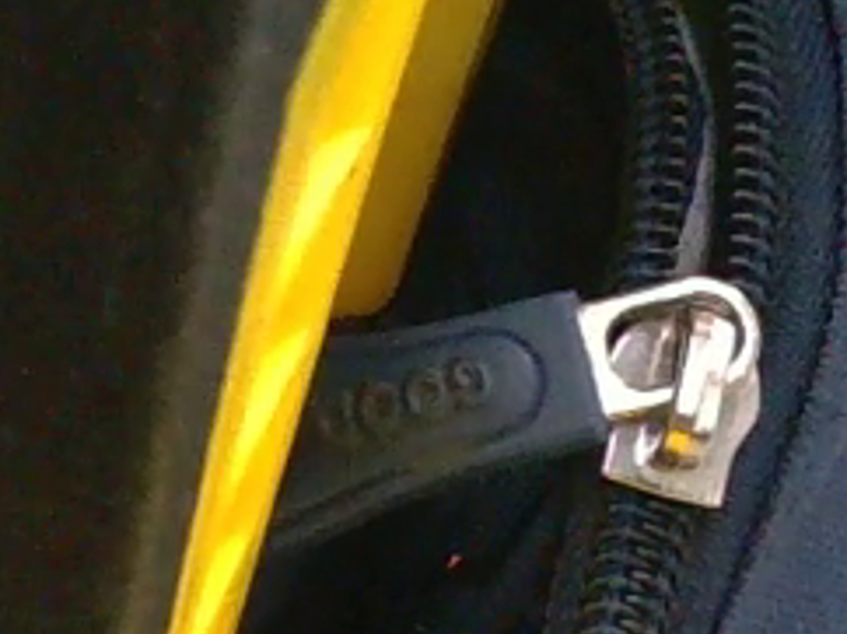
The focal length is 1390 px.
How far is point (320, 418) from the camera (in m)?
0.09
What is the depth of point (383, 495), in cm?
9.0
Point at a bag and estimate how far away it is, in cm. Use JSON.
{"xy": [803, 57], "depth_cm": 10.3}
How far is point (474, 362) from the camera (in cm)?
9.0
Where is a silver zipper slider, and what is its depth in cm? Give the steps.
Position in the image: (680, 345)
Endpoints: (668, 285), (668, 495)
Apparent size = 495 - 285 = 210 px
True size: about 1.4 cm
Distance = focal length * true size / apparent size = 1390 * 1.4 / 210 = 9.3 cm
